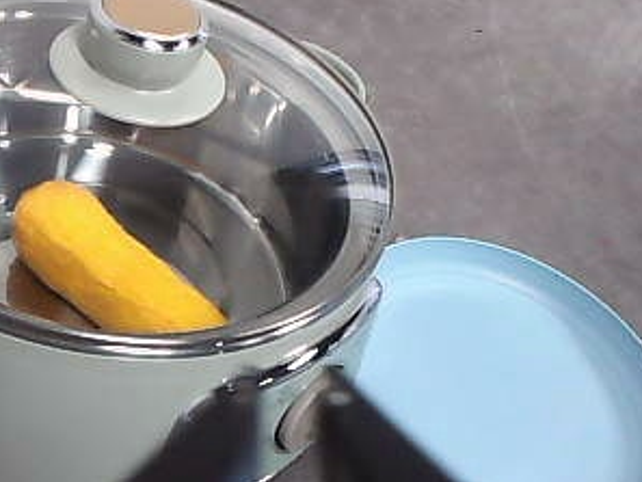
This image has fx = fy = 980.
The estimated depth of the yellow-orange corn near (113, 262) from the camera is 41.1 centimeters.
From where the picture was taken, the point at (498, 176) is about 70.6 centimeters away.
Of the point at (398, 111) and the point at (422, 323), the camera is closer to the point at (422, 323).
From the viewpoint of this photo, the point at (316, 106) is 47.9 centimeters away.
